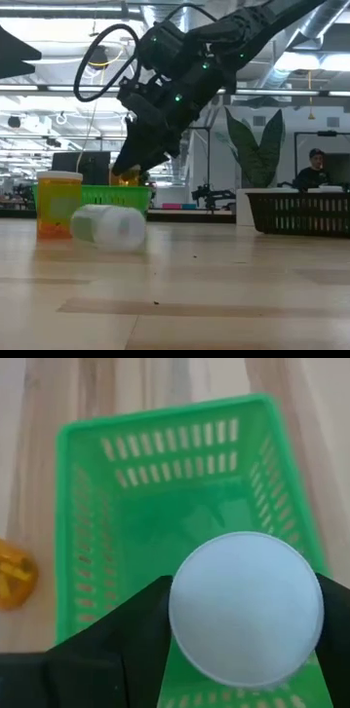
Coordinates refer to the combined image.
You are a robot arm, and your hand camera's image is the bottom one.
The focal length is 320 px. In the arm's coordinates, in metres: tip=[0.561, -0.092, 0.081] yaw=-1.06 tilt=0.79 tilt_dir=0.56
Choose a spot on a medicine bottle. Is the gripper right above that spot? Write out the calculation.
Medicine bottle: at (247, 607)
Spot straight below the gripper: (235, 589)
Error right in the picture ≈ 0.002 m
Error up in the picture ≈ -0.010 m
Picture right, in the arm's axes = (cos(yaw), sin(yaw)) = (cos(-1.06), sin(-1.06)) = (0.489, -0.872)
Picture up, in the arm's axes = (-sin(yaw), cos(yaw)) = (0.872, 0.489)
Move = error right × picture right + error up × picture up = 0.002 × (0.489, -0.872) + (-0.010) × (0.872, 0.489) = (-0.008, -0.007) m
Goal = tip + move = (0.561, -0.092) + (-0.008, -0.007) = (0.553, -0.099) m
Length of the move = √((-0.008)² + (-0.007)²) = 0.011 m
Lined up (within 0.02 m)? 0.011 < 0.02, so yes
